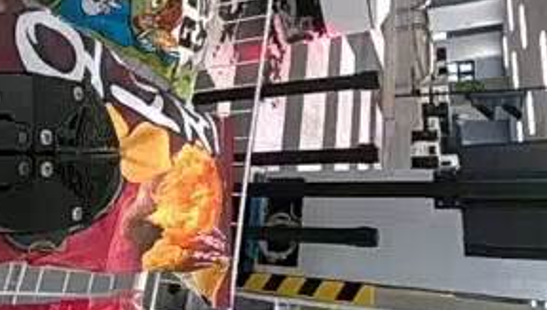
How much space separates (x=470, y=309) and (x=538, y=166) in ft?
2.78

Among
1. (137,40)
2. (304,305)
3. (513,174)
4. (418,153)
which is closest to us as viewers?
(137,40)

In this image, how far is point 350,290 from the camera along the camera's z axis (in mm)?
1897

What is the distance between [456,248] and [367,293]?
0.43 metres

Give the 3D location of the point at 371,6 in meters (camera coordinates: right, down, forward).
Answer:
(0.595, -0.908, 2.535)

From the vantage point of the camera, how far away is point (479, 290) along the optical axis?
5.705ft

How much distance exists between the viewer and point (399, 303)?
6.158 feet

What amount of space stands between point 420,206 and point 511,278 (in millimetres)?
448

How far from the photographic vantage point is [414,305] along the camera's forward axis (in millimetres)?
1845

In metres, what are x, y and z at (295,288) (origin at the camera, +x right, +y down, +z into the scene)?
(0.098, 0.617, 1.924)

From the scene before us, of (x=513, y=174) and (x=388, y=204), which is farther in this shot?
(x=388, y=204)

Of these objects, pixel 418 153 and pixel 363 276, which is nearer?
pixel 363 276

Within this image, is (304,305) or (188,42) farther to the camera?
(304,305)

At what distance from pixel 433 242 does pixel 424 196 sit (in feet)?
2.54

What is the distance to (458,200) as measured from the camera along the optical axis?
116.8cm

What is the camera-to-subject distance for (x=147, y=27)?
32.6 centimetres

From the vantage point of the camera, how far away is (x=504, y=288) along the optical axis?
170.3cm

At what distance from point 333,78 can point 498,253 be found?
85.0 cm

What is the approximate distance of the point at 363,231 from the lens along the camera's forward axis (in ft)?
4.87

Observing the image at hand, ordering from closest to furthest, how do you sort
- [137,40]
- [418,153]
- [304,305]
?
[137,40] < [304,305] < [418,153]

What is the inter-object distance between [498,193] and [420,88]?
759.2cm

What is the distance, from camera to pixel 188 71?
39.9cm

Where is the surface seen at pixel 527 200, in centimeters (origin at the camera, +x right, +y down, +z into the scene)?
(68.5, 12.3, 113.9)
